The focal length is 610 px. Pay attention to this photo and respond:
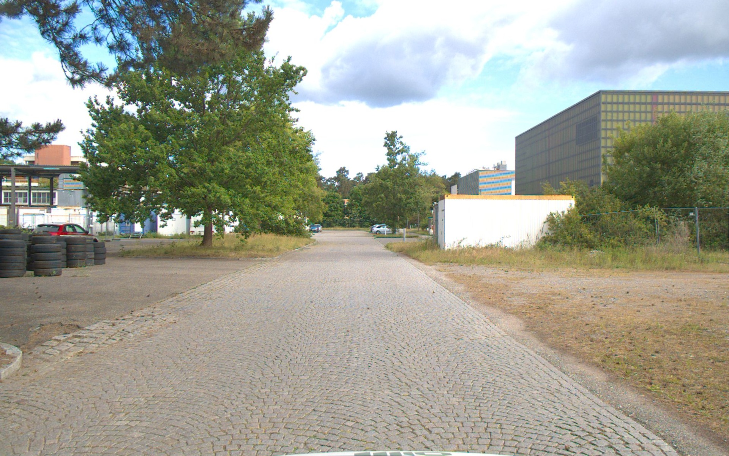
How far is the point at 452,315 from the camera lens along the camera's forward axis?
407 inches

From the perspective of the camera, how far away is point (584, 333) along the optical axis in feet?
28.6

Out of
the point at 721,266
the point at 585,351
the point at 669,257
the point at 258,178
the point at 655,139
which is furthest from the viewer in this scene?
the point at 655,139

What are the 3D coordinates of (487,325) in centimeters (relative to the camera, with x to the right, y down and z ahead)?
(182, 150, 956)

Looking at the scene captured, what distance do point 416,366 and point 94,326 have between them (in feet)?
16.5

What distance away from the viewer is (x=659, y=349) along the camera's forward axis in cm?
768

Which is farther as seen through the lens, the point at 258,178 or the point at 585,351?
the point at 258,178

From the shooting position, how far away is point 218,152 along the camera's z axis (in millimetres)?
28856

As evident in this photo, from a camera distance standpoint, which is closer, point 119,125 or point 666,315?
point 666,315

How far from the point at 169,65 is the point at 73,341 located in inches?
170

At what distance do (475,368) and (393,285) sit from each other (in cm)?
873

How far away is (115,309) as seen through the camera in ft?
34.7

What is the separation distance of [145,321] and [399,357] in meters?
4.54

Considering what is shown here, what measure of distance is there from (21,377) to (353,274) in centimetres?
1295

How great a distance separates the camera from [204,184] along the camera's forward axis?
2629cm

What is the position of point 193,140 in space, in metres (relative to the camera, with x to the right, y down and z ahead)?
(-8.14, -3.65, 28.14)

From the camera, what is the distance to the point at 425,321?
9.79 metres

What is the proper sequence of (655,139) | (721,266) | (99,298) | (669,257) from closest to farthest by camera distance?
(99,298) < (721,266) < (669,257) < (655,139)

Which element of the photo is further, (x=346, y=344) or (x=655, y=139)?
(x=655, y=139)

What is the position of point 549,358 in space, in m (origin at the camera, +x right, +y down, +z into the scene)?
(2.07, 1.48, 7.09)

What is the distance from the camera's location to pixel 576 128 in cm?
4756

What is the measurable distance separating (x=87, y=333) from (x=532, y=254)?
68.2ft

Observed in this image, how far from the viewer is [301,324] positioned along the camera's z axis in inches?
375
